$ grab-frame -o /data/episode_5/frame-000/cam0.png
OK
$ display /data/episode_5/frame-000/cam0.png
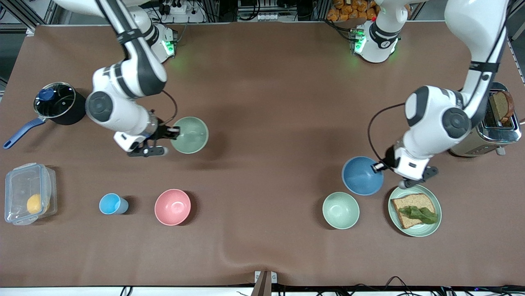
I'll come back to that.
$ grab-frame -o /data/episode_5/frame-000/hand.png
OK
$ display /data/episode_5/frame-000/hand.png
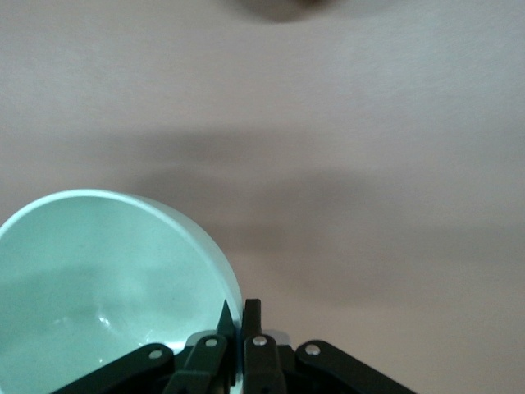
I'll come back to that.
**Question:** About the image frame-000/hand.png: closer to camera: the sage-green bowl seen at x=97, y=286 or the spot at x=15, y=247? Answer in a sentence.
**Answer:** It's the spot at x=15, y=247.

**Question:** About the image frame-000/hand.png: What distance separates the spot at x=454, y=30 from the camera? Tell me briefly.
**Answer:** Estimated at 24.4 cm.

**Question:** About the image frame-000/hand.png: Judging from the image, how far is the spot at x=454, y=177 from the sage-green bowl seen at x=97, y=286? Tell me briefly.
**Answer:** About 28.7 cm.

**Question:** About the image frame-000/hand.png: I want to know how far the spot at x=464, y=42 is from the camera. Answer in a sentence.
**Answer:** It's about 24.5 cm away.

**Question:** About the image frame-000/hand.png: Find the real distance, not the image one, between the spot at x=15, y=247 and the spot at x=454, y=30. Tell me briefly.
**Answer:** Best guess: 32.1 cm.

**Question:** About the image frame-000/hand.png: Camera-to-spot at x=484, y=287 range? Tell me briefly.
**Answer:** Estimated at 29.9 cm.

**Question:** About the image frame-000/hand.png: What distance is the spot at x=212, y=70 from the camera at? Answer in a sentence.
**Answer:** The spot at x=212, y=70 sits about 27.5 cm away.

